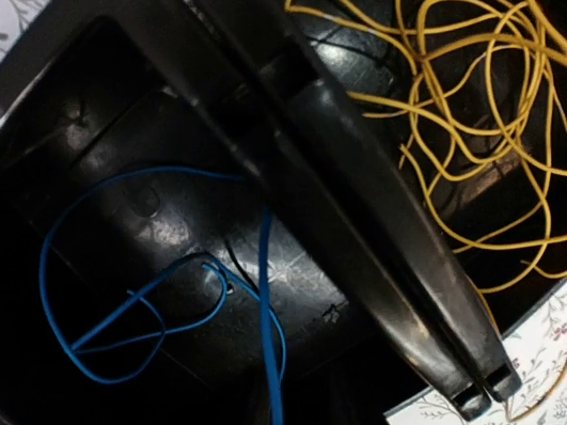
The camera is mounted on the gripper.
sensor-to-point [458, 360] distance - 7 cm.
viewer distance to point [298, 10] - 11 cm.
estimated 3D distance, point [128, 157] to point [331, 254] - 10 cm.
